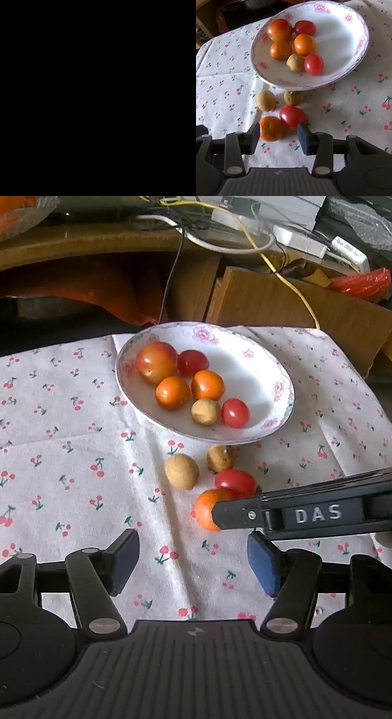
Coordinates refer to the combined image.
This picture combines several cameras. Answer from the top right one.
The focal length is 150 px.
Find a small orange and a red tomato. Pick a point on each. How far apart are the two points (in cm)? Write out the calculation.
Small orange: at (271, 128), depth ≈ 16.6 cm
Red tomato: at (292, 116), depth ≈ 16.7 cm
Difference in the image plane ≈ 2.8 cm
Depth difference = 16.7 - 16.6 = 0.1 cm
Distance = √(difference in the image plane² + depth difference²) = √(2.8² + 0.1²) = 2.8 cm
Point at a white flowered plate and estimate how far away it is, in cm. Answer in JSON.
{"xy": [360, 46], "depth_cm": 16.3}
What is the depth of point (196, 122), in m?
0.255
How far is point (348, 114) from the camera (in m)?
0.161
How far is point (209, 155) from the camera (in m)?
0.068
